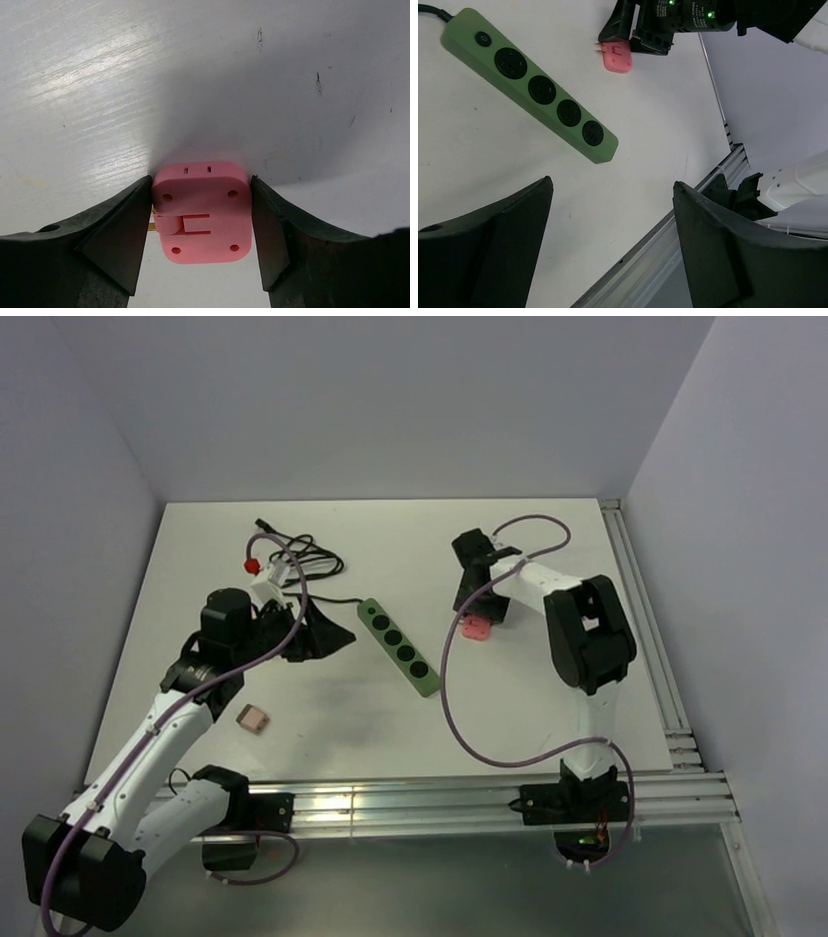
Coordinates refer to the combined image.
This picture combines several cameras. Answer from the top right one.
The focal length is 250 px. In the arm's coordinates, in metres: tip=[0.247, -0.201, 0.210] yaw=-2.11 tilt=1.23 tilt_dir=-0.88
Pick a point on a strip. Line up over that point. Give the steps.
Strip: at (533, 93)
Going straight down, the gripper lands at: (501, 196)
Error right in the picture ≈ 0.013 m
Error up in the picture ≈ 0.123 m
Picture right, in the arm's axes = (cos(yaw), sin(yaw)) = (cos(-2.11), sin(-2.11)) = (-0.513, -0.858)
Picture up, in the arm's axes = (-sin(yaw), cos(yaw)) = (0.858, -0.513)
Move = error right * picture right + error up * picture up = 0.013 * (-0.513, -0.858) + 0.123 * (0.858, -0.513) = (0.099, -0.074) m
Goal = tip + move = (0.247, -0.201) + (0.099, -0.074) = (0.346, -0.275) m
Length of the move = sqrt(0.099^2 + (-0.074)^2) = 0.124 m
Lined up before moving (within 0.02 m)? 0.124 >= 0.02, so no
